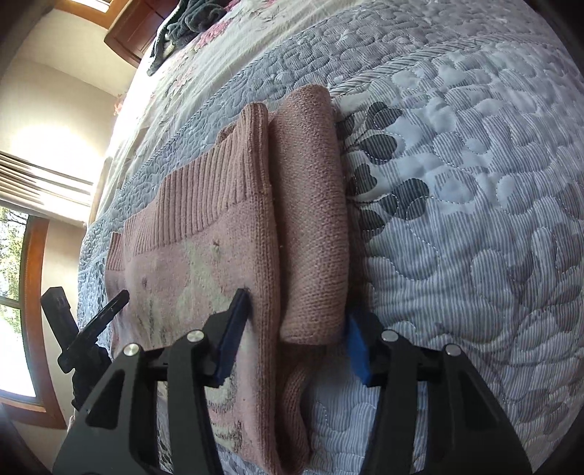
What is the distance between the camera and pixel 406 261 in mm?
93

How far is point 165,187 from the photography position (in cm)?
20.3

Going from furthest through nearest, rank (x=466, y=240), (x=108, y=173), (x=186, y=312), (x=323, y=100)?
1. (x=108, y=173)
2. (x=186, y=312)
3. (x=323, y=100)
4. (x=466, y=240)

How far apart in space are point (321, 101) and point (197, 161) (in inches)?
4.88

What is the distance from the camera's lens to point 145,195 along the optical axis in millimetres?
375

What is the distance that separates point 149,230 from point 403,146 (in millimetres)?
250

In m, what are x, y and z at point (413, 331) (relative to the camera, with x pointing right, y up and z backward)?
(0.053, -0.040, -0.083)

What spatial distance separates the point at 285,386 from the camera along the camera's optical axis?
104 millimetres

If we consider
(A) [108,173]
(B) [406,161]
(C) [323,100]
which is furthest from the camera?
(A) [108,173]

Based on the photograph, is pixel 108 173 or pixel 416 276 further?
pixel 108 173

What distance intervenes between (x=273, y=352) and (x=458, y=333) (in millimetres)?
91

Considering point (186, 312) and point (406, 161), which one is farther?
point (186, 312)

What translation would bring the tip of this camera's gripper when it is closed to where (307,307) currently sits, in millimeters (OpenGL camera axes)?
(6, 6, 32)

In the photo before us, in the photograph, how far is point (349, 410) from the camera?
3.43 inches

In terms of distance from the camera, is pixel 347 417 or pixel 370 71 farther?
pixel 370 71

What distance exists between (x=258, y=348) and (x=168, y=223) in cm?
15.4

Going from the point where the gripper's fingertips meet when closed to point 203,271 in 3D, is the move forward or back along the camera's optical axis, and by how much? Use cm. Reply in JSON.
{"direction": "forward", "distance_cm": 2.9}

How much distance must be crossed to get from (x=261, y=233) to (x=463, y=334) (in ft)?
0.367

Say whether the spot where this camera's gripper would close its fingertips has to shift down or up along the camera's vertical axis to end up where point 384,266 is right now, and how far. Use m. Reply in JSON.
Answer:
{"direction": "up", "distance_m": 0.024}

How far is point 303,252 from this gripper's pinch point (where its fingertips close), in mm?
37

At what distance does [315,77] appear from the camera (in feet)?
0.538

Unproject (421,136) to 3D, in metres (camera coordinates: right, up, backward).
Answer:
(0.070, 0.056, -0.098)

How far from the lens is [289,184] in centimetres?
12.2

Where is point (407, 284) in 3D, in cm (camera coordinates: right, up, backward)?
(5.2, -2.0, -9.0)

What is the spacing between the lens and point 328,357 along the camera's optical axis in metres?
0.104

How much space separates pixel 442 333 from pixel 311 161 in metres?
0.106

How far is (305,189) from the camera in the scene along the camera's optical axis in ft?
0.374
